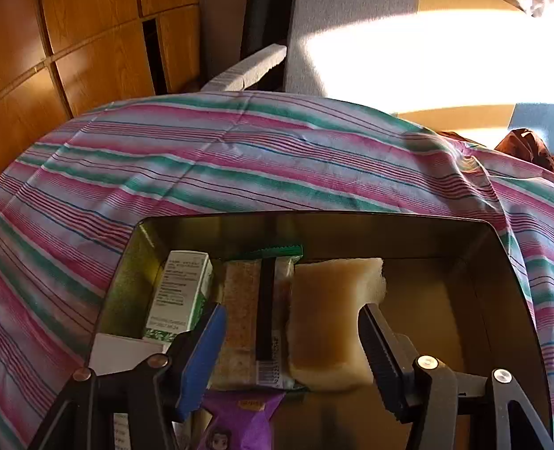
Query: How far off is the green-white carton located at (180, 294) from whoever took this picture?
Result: 16.6 centimetres.
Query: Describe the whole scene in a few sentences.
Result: An open box or tray with a dark, shiny inside sits on a striped cloth and holds small cartons, a clear-fronted packet, a purple packet and a tan bundle. Dark gripper fingers reach in from the bottom of the view. Behind the cloth there are wooden panels on the left and a bright patch of light on the right.
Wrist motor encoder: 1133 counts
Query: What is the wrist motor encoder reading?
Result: The wrist motor encoder reads 1133 counts.
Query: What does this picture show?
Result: It shows a gripper's dark fingers over an open box of small packaged items on a striped cloth.
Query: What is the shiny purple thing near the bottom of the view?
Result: It looks like a purple plastic packet.
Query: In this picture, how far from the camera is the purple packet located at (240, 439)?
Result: 9.9 centimetres.
